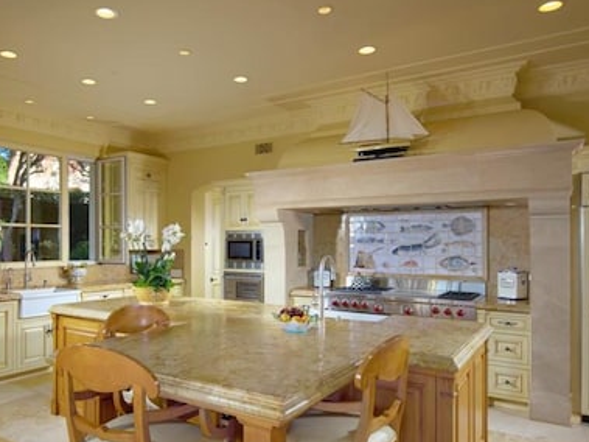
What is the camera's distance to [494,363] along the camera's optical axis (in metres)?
4.18

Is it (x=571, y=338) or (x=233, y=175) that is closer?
(x=571, y=338)

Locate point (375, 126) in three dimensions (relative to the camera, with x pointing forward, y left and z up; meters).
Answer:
(4.18, -0.64, 0.76)

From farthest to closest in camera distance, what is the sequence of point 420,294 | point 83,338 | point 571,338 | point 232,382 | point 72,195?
point 72,195 → point 420,294 → point 571,338 → point 83,338 → point 232,382

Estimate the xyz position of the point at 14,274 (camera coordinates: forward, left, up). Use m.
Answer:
(4.93, 3.04, -0.58)

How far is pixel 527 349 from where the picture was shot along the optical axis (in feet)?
13.4

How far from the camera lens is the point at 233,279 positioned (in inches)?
241

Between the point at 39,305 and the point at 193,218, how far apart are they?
2.37 metres

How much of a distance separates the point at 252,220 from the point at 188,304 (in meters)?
2.68

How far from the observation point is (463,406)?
7.73ft

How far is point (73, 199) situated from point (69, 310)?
9.67 feet

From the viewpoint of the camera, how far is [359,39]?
12.4 feet

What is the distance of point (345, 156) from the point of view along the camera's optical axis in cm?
477

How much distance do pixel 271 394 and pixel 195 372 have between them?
34cm

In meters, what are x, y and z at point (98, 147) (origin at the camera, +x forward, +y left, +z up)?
(6.00, 2.51, 0.95)

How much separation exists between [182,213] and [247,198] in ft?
3.22

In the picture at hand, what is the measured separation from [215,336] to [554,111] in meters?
3.73

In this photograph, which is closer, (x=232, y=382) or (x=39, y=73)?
(x=232, y=382)

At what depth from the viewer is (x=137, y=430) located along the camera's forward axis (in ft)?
4.77

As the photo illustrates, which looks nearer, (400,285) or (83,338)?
(83,338)

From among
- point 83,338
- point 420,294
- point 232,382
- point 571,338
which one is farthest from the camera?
point 420,294

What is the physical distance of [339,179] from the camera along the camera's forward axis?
4753mm

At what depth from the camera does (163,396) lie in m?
1.60
